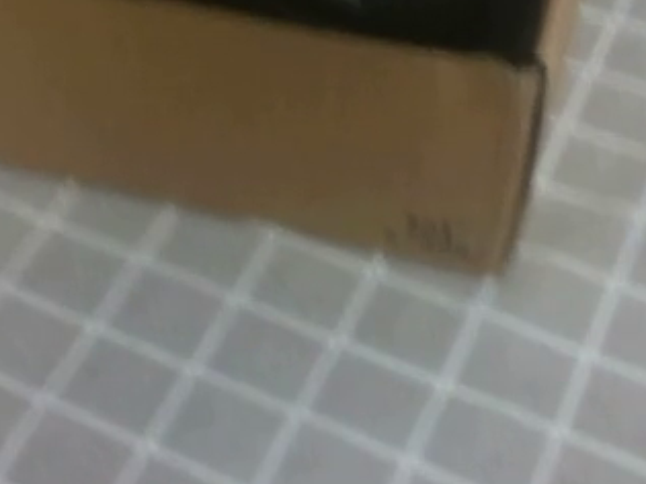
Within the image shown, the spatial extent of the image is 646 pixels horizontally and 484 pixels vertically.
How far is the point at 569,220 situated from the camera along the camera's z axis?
0.565 metres

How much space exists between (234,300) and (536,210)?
0.476 feet

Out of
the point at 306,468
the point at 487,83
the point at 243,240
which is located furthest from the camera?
the point at 243,240

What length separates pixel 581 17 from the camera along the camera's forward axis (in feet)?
2.106

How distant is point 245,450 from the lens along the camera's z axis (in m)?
0.492

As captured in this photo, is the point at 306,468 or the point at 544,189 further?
the point at 544,189

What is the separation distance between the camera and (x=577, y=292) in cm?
54.2

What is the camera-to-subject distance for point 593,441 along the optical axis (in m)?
0.499

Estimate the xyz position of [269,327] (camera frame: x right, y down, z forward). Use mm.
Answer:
(-23, 37, 527)

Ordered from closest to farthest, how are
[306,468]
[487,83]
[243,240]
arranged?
[487,83] → [306,468] → [243,240]

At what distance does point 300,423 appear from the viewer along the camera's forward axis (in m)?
0.500

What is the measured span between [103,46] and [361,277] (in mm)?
153

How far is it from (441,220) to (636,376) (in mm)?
103

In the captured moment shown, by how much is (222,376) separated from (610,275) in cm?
17.6

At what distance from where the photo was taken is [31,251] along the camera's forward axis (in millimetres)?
548

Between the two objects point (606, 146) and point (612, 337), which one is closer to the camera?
point (612, 337)

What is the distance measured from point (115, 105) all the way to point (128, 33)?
4.4 cm

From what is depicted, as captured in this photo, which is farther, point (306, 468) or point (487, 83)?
point (306, 468)

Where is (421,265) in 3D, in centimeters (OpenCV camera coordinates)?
(4.4, 1.0, 54.7)

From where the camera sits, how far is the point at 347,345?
52.2 centimetres

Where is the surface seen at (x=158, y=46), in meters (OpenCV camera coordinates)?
(-0.063, -0.075, 0.469)

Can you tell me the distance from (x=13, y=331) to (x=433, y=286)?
183 mm

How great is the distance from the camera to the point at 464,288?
0.542 meters
